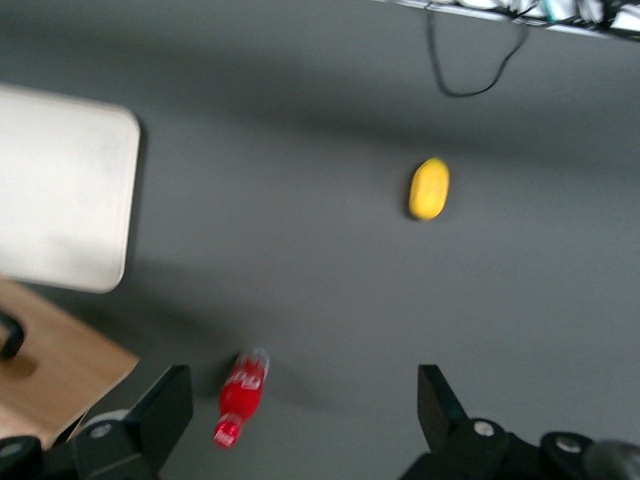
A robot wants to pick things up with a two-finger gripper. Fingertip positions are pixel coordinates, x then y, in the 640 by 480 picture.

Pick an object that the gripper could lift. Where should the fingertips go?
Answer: [[212, 428], [249, 422]]

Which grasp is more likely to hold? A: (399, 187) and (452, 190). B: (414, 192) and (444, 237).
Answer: A

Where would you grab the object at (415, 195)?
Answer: [[410, 167], [443, 211]]

